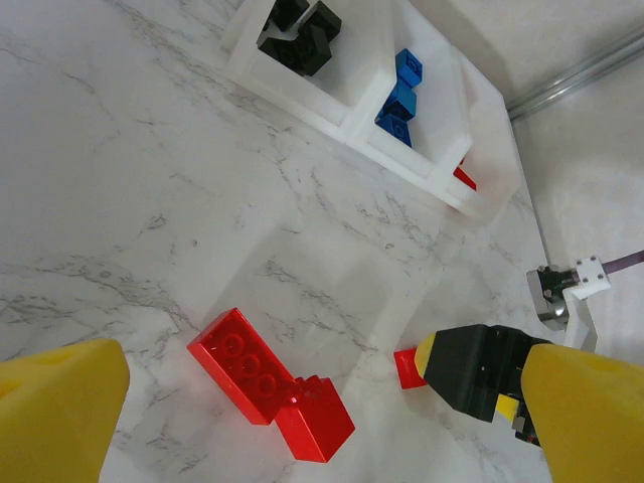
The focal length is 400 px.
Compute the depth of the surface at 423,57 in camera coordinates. 46.5 centimetres
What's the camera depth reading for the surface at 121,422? 19.8 centimetres
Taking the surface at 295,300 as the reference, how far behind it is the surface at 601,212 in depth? 37.2 centimetres
